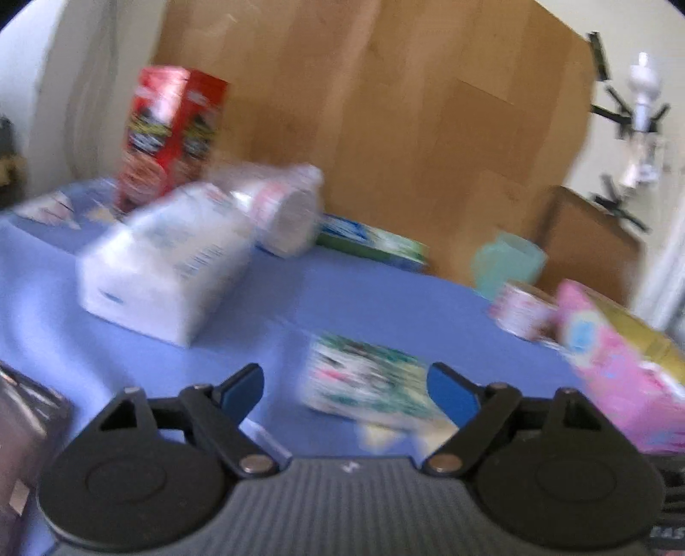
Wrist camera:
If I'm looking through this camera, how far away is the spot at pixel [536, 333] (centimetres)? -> approximately 34.5 cm
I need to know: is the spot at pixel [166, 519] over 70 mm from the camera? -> nope
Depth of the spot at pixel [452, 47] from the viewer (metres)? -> approximately 0.355 m
